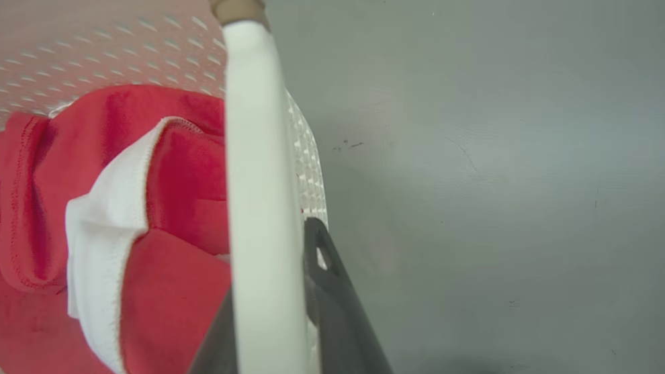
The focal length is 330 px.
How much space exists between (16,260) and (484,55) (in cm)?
41.5

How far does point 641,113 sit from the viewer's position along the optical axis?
32.7 centimetres

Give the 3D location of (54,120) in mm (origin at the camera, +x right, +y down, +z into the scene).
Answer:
(-152, -37, 170)

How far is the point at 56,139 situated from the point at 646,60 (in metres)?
0.470

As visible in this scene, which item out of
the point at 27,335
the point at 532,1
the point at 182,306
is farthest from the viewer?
the point at 532,1

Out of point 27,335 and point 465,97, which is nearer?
point 27,335

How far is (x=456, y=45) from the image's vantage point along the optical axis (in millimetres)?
365

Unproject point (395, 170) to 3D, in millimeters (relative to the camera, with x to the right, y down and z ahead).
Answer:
(69, -17, 376)

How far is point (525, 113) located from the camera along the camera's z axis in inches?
14.10

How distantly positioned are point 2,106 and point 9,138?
38 mm

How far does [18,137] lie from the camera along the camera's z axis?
164mm

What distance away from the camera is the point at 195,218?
0.146 m

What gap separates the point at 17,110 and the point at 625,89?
48.7 cm

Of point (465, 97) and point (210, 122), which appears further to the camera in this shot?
point (465, 97)

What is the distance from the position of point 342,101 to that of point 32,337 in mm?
328

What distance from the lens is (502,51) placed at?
0.357 meters

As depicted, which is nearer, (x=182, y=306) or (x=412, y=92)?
(x=182, y=306)

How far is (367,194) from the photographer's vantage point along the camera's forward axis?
0.380 metres

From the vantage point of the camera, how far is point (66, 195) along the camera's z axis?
0.150 m

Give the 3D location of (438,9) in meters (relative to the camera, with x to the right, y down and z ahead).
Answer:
(0.109, -0.183, 0.367)

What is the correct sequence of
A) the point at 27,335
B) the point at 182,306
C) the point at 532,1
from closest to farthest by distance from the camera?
1. the point at 182,306
2. the point at 27,335
3. the point at 532,1

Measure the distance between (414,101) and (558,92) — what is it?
13.6cm

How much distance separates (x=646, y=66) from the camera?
0.324m
